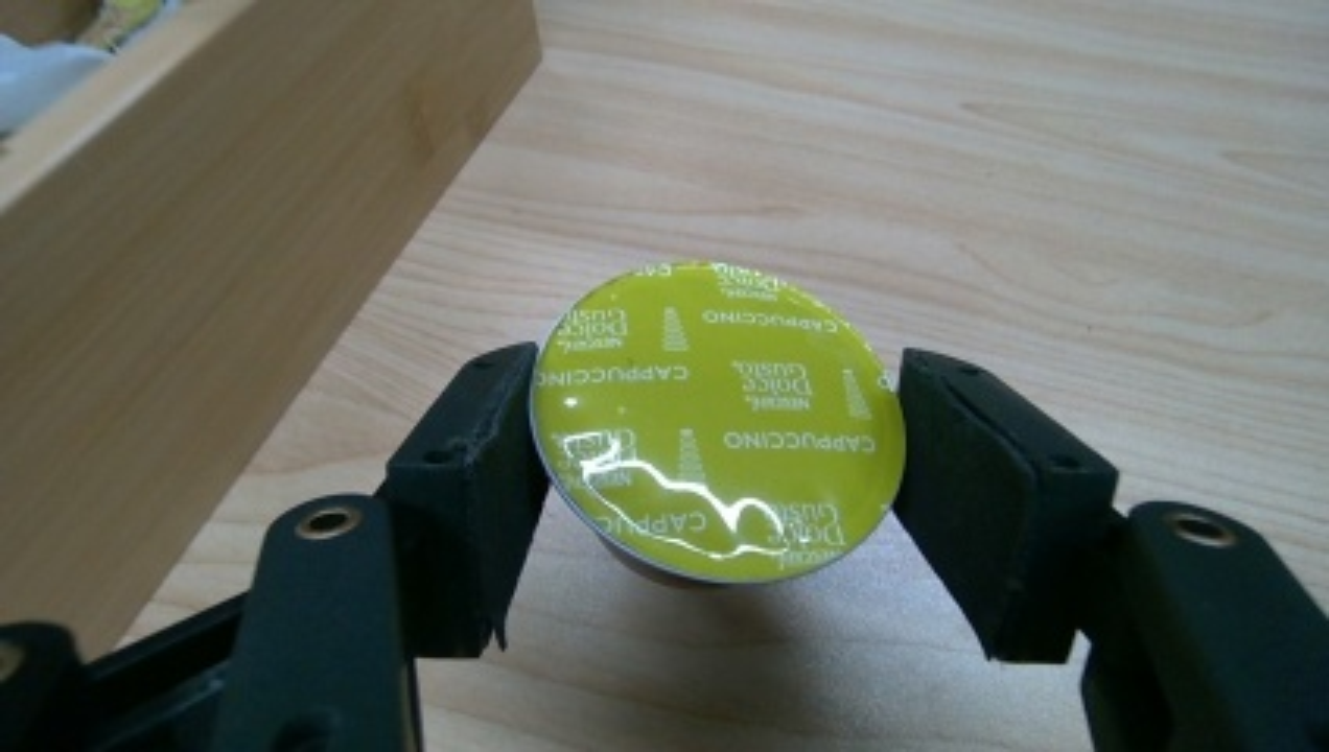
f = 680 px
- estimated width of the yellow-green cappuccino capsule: 4.6 cm
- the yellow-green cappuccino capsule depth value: 8.1 cm
